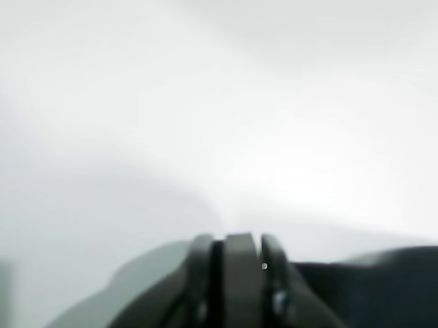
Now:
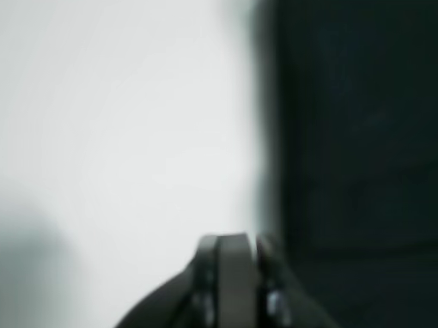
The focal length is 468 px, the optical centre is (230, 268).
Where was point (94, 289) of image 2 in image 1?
out of view
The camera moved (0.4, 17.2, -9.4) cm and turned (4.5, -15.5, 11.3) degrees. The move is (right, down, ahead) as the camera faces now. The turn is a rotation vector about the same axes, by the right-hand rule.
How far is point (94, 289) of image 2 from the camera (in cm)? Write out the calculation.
In image 1: out of view, so can't triangulate
Depth ≈ 21.0 cm
